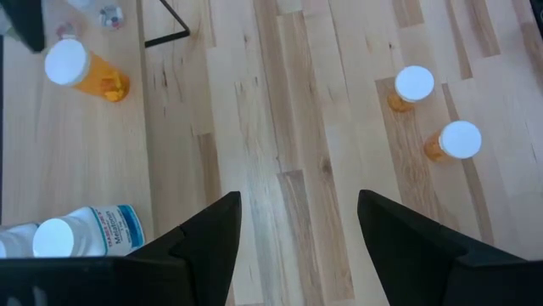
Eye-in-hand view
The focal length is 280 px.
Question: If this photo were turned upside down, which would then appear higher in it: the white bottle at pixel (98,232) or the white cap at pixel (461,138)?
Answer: The white bottle

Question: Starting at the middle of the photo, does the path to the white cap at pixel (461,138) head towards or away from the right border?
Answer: Towards

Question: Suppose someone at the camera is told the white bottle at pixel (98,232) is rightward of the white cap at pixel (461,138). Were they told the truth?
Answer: No

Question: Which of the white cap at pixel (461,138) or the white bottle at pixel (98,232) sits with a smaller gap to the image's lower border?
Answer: The white bottle

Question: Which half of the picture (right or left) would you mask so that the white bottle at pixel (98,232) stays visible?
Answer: Right

